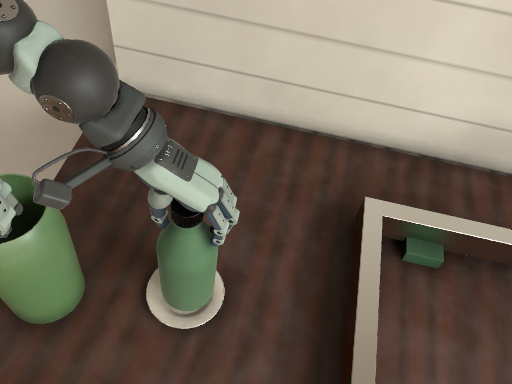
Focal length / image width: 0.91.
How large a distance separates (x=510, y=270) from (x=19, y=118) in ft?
3.84

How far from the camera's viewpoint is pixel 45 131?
124.2 cm

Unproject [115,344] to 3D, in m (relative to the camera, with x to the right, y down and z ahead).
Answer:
(-0.187, 0.203, 0.624)

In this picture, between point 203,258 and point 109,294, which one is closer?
point 203,258

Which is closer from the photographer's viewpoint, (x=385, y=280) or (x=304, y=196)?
(x=385, y=280)

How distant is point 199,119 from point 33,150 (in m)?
0.67

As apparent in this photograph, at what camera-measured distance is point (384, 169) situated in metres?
0.86

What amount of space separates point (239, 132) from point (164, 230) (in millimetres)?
393

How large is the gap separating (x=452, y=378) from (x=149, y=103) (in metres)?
0.69

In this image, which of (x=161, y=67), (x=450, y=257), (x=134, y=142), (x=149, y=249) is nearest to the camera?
(x=134, y=142)

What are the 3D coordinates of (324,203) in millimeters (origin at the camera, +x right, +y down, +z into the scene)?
(117, 20, 802)

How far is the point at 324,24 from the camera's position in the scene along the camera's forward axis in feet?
2.38

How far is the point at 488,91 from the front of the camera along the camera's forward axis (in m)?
0.76

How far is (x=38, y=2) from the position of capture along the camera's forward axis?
3.048 feet

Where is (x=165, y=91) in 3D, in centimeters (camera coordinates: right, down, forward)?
(-17.4, -19.3, 90.2)

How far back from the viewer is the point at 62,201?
390mm

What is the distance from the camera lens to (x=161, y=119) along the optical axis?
43.7 centimetres

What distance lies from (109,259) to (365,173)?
0.47 m

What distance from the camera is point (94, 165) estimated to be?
0.42 meters

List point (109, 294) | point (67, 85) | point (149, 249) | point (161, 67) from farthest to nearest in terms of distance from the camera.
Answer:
1. point (161, 67)
2. point (149, 249)
3. point (109, 294)
4. point (67, 85)

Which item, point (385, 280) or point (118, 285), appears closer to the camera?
point (118, 285)

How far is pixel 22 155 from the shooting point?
1.35m

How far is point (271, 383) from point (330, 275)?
0.19 m
